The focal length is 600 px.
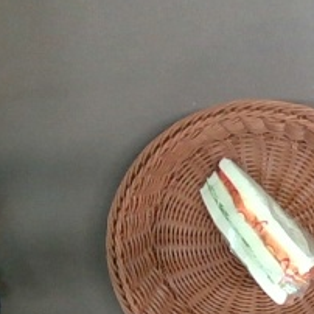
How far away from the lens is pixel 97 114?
62.9cm

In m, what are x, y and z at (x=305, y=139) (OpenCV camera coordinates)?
(0.144, -0.017, 0.572)

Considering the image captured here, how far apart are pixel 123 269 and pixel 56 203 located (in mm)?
110

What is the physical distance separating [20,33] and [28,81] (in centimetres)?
4.8

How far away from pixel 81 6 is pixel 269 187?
0.26 metres

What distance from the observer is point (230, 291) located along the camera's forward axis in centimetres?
62.9

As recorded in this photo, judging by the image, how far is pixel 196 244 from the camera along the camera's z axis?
0.63m

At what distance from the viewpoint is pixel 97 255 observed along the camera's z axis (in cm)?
65.7

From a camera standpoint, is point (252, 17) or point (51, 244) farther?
point (51, 244)

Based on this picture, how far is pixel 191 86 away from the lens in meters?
0.61

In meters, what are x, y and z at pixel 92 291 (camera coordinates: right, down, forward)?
(-0.067, 0.145, 0.666)

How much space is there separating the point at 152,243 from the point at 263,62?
0.21m

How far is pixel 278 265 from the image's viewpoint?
0.51 m

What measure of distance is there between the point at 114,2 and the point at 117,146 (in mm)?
143

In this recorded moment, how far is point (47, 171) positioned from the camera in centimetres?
64.9

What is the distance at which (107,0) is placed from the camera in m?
0.61

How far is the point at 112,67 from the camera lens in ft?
2.02

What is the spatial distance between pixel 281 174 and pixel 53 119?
0.24 m

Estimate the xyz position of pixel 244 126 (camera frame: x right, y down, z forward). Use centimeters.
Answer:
(8.4, -2.9, 57.1)
